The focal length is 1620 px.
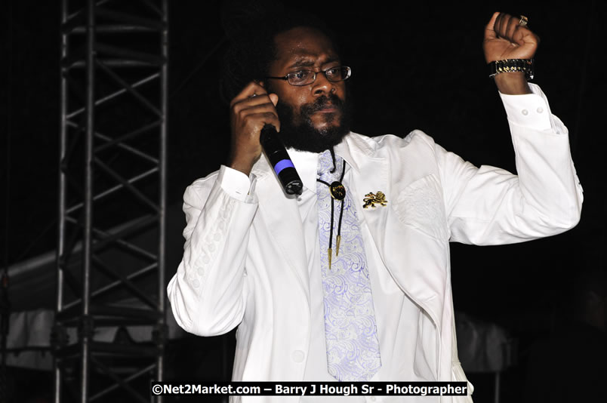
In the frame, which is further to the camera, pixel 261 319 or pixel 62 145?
pixel 62 145

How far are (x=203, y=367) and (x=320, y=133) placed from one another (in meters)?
10.4

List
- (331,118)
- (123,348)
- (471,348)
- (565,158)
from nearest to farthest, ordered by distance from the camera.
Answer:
(565,158) → (331,118) → (123,348) → (471,348)

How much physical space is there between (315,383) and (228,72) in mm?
2124

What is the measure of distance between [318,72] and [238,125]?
37.3 inches

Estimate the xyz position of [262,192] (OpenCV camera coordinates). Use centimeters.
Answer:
(-12, -3, 464)

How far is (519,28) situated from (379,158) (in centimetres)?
76

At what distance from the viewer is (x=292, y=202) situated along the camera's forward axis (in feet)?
15.0

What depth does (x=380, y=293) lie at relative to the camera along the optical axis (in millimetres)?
4469

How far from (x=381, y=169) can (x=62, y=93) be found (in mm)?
5323

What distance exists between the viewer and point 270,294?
4262mm

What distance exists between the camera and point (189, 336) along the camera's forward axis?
40.0ft

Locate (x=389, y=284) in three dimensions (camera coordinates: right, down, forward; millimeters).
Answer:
(238, 230, 4477)

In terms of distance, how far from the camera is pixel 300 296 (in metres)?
4.21

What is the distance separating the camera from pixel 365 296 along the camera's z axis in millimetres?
4379

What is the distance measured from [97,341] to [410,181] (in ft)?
17.0

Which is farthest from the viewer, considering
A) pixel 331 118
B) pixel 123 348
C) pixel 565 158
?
pixel 123 348

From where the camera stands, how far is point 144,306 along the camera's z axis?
1078 centimetres

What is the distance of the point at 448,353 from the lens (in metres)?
4.05

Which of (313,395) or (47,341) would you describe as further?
(47,341)

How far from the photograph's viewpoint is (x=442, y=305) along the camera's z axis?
4.15 meters

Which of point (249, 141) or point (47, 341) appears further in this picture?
point (47, 341)

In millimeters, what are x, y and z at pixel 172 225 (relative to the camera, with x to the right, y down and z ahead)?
(-998, 181, 12367)
